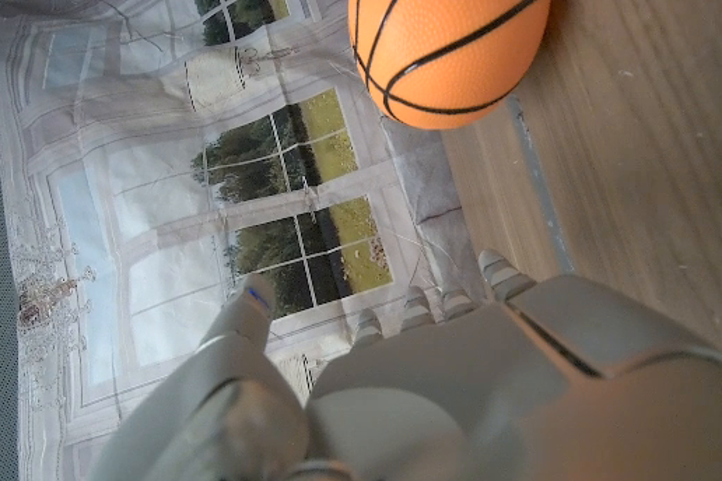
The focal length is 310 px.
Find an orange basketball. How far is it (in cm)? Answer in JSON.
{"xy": [444, 45], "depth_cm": 14.9}
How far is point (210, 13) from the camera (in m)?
0.651
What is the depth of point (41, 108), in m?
0.592
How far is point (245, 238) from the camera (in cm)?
49.8
